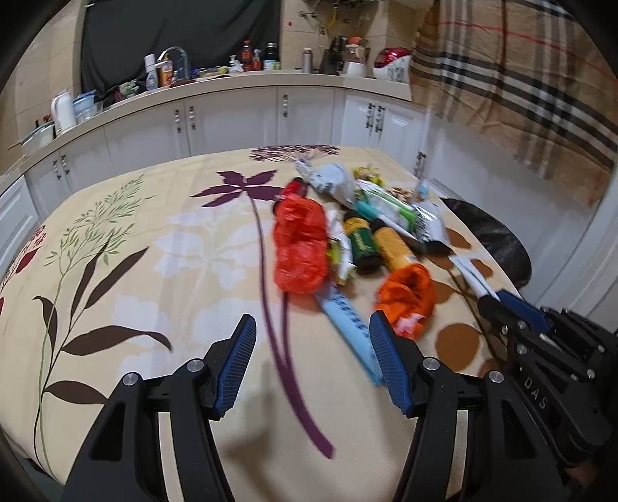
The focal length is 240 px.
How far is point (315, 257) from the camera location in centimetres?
16.3

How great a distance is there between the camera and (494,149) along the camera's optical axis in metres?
0.420

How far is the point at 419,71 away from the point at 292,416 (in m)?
0.786

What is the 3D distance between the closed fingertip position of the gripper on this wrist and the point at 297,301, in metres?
0.041

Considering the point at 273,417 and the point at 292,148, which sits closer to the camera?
the point at 273,417

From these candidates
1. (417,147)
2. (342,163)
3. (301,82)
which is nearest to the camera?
(342,163)

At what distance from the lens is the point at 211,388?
2.52 inches

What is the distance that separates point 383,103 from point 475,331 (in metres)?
0.933

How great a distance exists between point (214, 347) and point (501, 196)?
661mm

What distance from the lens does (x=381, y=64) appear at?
2.821ft

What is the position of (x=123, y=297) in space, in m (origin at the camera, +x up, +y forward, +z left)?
(-0.033, 0.155, 0.163)

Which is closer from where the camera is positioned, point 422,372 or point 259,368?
point 422,372

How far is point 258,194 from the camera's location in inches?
11.15

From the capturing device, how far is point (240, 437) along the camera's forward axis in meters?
0.098

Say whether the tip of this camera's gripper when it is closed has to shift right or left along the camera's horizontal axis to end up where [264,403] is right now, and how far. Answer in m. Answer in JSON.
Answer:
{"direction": "left", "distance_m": 0.027}

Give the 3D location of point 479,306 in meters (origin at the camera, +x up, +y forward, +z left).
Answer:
(-0.035, 0.144, -0.126)

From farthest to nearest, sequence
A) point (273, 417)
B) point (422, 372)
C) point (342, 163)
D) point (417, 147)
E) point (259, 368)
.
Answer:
point (417, 147) → point (342, 163) → point (259, 368) → point (273, 417) → point (422, 372)

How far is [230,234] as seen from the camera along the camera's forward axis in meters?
0.223

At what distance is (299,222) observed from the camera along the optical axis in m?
0.172

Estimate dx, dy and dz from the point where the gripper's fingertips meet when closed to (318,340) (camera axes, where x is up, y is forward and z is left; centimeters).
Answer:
(-1.8, 1.8, -0.4)

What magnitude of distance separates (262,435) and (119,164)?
4.239 ft

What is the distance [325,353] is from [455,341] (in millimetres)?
98

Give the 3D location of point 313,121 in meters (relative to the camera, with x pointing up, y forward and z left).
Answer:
(0.701, 1.058, -0.006)

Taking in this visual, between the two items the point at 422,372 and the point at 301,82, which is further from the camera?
the point at 301,82

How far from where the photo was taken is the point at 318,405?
4.58 inches

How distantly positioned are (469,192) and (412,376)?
0.667 m

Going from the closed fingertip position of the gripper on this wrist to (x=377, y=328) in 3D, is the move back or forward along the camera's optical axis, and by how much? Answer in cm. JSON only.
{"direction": "back", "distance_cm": 2.5}
